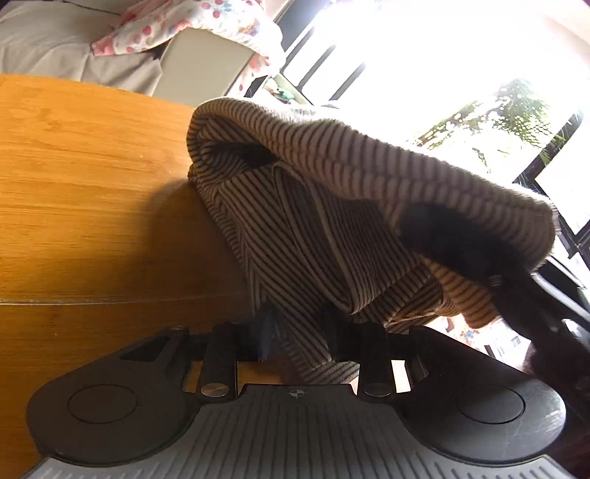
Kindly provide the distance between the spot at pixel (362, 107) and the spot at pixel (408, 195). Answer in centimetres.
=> 292.1
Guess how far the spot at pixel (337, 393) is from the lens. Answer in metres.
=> 0.062
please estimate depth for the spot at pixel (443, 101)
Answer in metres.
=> 1.739
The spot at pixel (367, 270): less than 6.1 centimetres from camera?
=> nope
